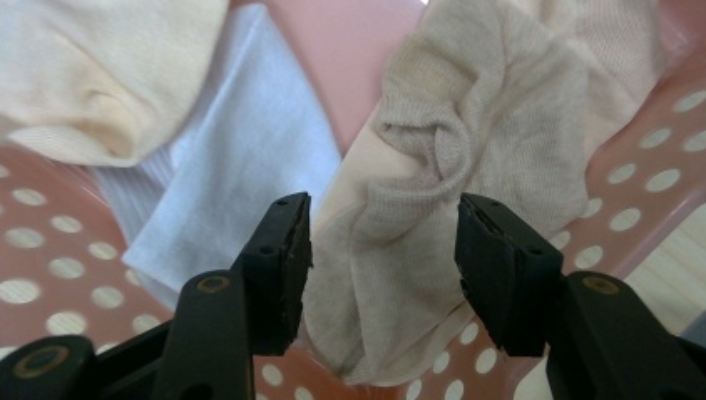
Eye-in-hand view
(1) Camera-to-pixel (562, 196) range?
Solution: Roughly 12.0 centimeters
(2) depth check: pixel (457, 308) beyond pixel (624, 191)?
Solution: Yes
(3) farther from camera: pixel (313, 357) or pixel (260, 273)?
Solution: Pixel (313, 357)
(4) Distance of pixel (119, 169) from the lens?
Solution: Roughly 13.5 centimeters
